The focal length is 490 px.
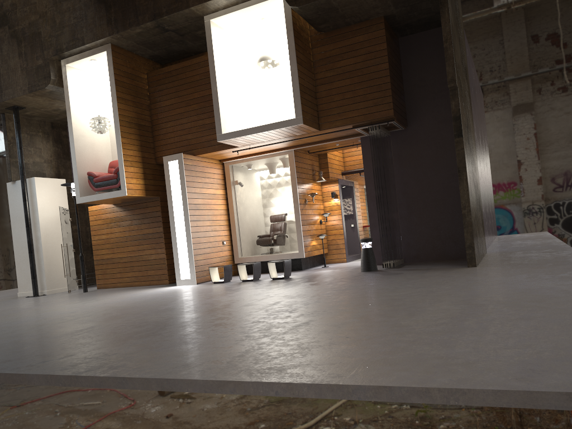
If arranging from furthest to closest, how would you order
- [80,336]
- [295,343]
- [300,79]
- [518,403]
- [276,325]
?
1. [300,79]
2. [80,336]
3. [276,325]
4. [295,343]
5. [518,403]

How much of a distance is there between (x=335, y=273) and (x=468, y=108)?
459cm

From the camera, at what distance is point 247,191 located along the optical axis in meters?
13.8

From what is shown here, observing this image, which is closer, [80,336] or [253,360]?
[253,360]

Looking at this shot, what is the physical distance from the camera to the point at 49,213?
44.9 feet

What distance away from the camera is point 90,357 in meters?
4.47

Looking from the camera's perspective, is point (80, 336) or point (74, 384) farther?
point (80, 336)

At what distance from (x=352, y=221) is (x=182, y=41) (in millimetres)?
6808

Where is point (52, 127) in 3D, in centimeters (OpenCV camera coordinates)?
(-706, -339, 1495)

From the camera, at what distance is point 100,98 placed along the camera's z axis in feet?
42.4

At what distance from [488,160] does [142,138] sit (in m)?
13.3

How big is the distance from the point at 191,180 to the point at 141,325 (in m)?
6.16

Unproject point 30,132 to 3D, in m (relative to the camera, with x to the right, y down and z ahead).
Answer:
(-7.36, -3.08, 14.25)

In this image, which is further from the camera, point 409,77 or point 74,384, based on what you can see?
point 409,77

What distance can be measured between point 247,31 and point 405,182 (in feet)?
16.3

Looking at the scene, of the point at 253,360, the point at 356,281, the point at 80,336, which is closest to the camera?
the point at 253,360

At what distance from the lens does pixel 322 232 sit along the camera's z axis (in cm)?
1353

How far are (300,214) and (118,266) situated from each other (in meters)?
5.06

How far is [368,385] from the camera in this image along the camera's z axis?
2855 millimetres

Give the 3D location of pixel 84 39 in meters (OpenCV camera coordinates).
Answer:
(-4.64, -4.59, 11.36)

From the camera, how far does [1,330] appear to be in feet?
22.8

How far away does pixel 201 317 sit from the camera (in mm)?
6260

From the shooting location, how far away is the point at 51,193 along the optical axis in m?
13.8
